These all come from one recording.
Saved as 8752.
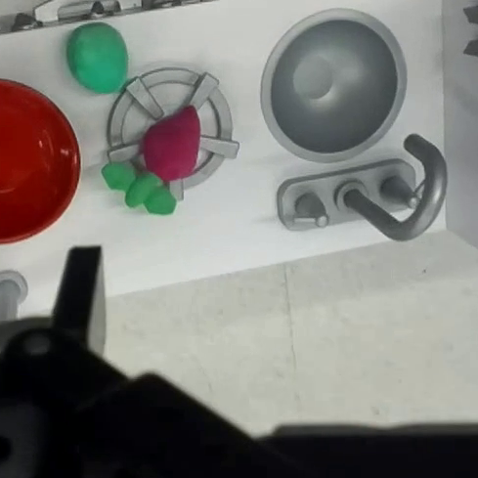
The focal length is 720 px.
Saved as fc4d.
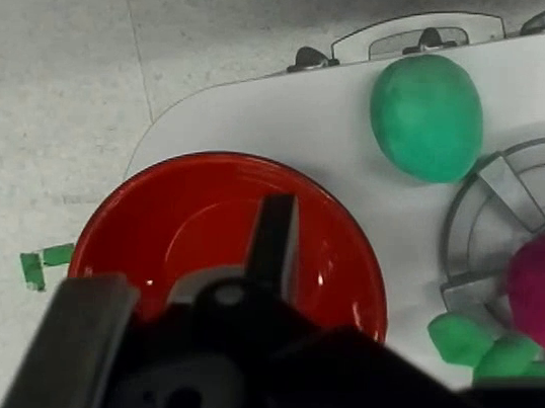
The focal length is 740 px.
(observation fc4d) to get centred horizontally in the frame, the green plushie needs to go left.
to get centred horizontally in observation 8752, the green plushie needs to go right.
